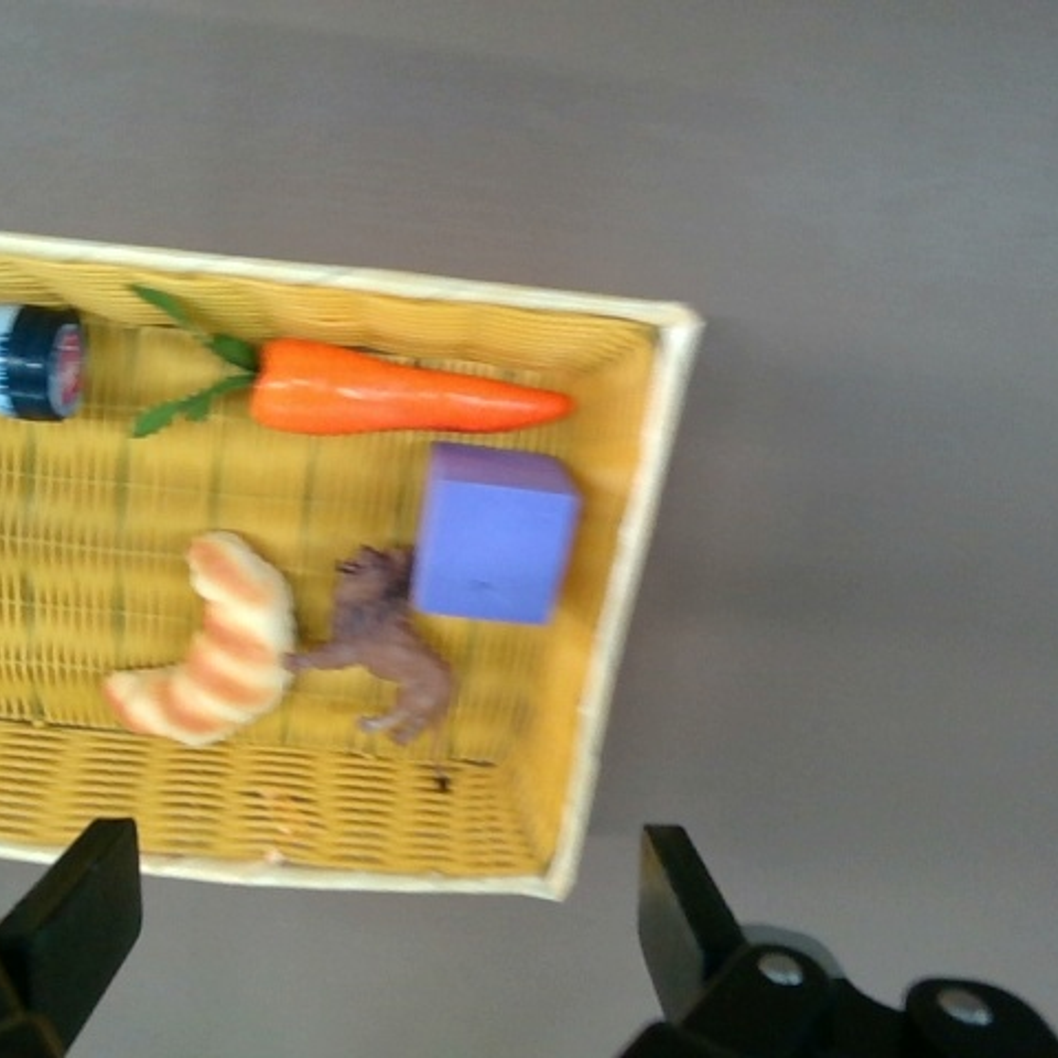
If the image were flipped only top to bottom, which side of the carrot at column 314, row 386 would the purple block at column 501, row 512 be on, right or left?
right
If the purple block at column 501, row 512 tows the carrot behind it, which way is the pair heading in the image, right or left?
right
